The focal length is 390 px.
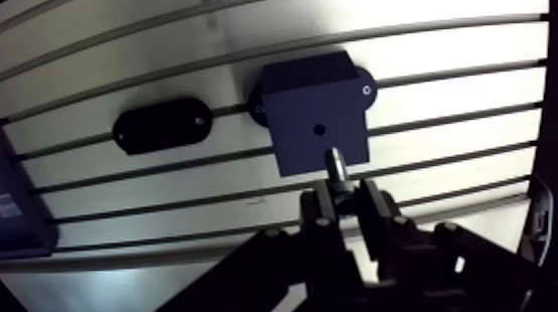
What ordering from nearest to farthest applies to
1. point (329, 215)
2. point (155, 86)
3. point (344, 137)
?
point (329, 215), point (344, 137), point (155, 86)

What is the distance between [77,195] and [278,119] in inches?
11.14

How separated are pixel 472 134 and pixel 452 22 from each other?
124 millimetres

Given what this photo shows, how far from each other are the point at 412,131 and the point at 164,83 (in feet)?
0.810

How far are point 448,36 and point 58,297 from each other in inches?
24.79

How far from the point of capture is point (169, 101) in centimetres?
35.5

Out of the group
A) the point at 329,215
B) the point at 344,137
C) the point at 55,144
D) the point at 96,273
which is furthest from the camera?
the point at 96,273

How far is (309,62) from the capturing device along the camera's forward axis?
32.0cm

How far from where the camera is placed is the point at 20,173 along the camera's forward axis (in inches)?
15.73

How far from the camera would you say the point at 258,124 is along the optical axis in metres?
0.370

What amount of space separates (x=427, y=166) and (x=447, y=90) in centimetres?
9.1

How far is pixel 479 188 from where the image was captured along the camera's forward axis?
16.47 inches

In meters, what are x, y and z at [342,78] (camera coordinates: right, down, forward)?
(0.047, -0.058, 0.280)

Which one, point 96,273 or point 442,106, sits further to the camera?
point 96,273

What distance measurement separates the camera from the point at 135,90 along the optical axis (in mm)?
348

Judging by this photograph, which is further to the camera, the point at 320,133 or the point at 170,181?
the point at 170,181

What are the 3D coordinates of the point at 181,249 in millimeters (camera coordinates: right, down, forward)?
(-120, 116, 460)

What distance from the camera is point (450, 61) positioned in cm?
33.5

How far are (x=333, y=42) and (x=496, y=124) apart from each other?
0.200m

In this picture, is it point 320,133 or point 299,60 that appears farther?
point 299,60

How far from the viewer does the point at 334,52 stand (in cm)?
33.1

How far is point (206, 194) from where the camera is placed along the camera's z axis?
0.414m

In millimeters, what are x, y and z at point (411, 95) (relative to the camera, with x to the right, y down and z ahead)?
(127, -59, 354)
